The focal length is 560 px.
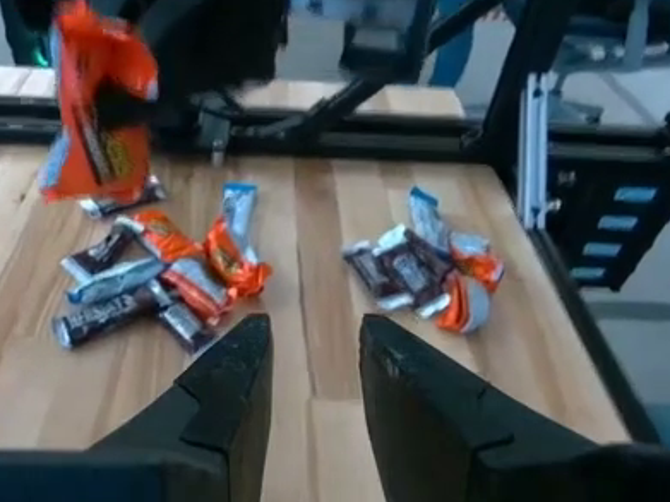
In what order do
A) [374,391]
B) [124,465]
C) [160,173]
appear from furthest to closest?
1. [160,173]
2. [374,391]
3. [124,465]

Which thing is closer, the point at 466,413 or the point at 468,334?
the point at 466,413

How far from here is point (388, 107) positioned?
0.723 m

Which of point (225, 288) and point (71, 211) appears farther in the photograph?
point (71, 211)

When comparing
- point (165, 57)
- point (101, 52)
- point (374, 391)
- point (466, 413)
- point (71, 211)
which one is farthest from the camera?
point (71, 211)

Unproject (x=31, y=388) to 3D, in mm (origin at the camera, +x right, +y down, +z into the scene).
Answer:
(-213, 97, 369)

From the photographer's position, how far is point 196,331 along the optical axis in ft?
1.349

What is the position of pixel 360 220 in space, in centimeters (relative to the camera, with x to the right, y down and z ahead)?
(2.4, -3.0, 55.3)

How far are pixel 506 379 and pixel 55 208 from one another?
0.426m

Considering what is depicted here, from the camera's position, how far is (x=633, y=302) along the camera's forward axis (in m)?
1.794

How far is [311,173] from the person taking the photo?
60.3cm

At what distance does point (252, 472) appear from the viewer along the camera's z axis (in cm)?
7.5

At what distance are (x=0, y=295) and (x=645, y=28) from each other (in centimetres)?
213.8

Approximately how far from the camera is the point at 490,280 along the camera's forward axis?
484 mm

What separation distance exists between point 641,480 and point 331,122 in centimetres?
58.6

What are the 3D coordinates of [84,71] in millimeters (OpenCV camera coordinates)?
(-71, -51, 150)

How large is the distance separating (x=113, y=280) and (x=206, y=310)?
0.261ft

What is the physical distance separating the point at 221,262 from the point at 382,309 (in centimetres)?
14.0

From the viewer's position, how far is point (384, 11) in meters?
0.202

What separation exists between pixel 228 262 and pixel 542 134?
0.344 meters

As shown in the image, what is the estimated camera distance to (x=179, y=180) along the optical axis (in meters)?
0.564

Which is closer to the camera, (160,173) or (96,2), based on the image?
(96,2)

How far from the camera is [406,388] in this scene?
0.262 ft
